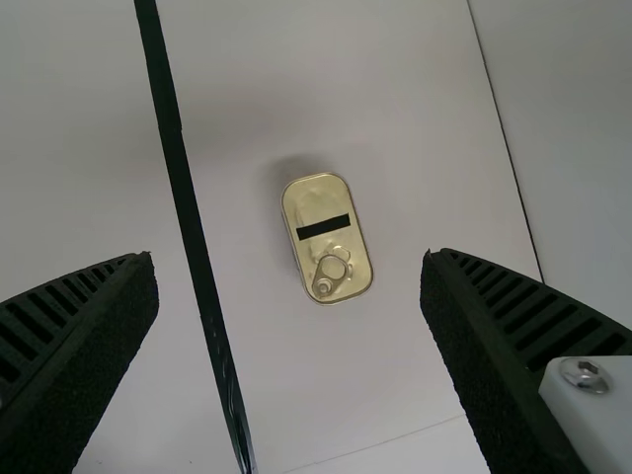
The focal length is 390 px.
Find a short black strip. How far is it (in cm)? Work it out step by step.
Location: (325, 225)
Edge pixels: (297, 234), (349, 219)
Size in pixels = sqrt((349 - 297)**2 + (234 - 219)**2) = 54 px
True size ~ 4.3 cm
Distance from the camera = focal length * true size / size in pixels = 390 * 4.3 / 54 = 31.1 cm
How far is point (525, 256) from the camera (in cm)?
37.5
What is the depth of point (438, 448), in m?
0.35
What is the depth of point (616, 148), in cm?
27.6
